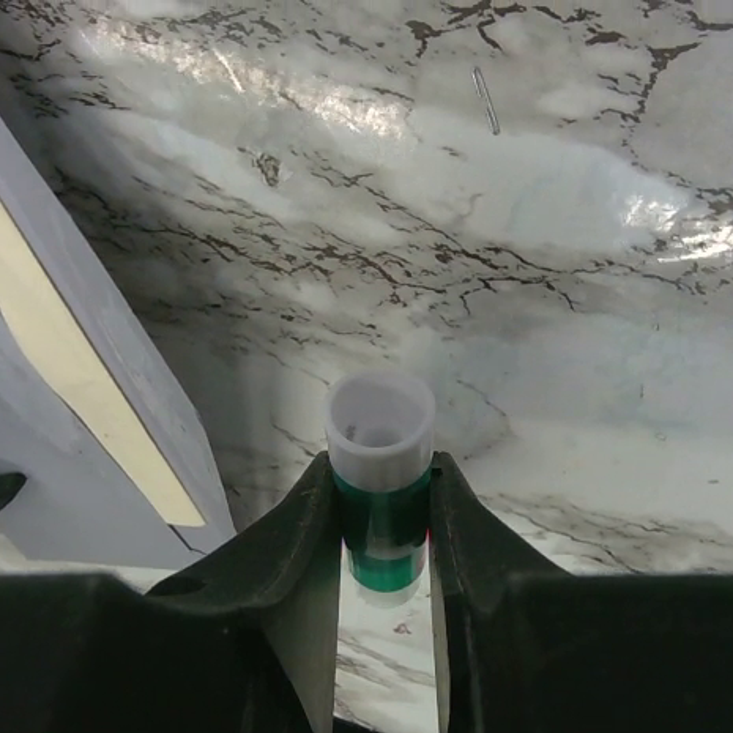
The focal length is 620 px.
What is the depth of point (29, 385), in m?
0.197
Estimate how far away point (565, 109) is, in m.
0.112
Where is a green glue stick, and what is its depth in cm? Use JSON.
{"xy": [380, 410], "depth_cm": 11.1}
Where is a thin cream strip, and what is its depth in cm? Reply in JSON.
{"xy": [48, 331], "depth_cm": 17.9}
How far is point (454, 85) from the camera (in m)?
0.114
